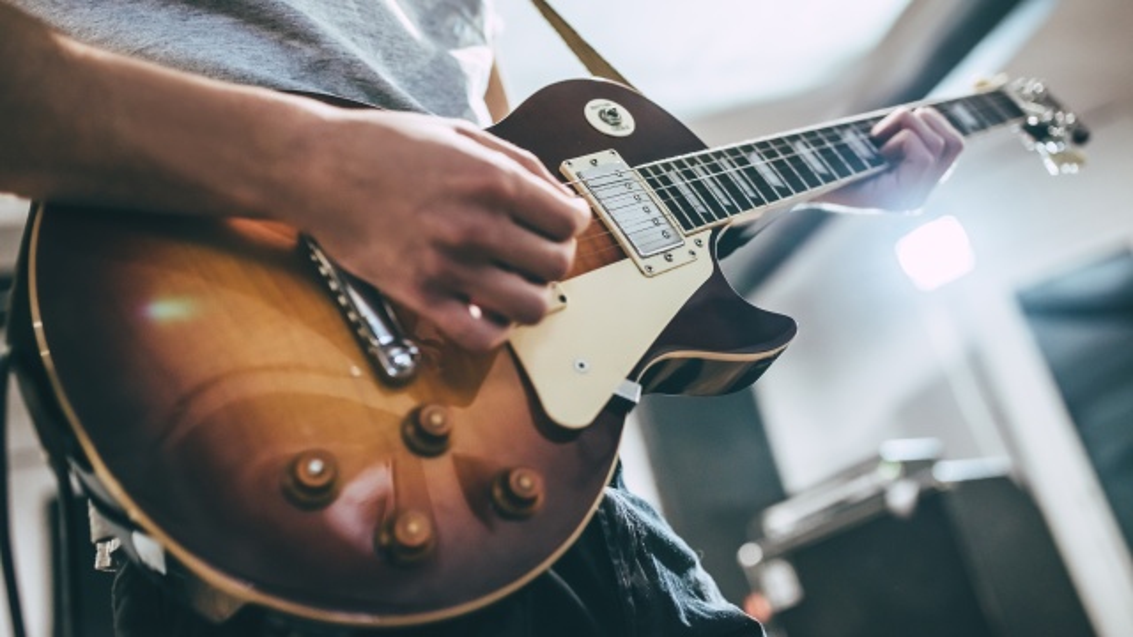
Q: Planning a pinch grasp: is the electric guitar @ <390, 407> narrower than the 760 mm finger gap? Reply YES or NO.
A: YES
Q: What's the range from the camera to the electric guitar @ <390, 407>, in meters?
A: 0.776
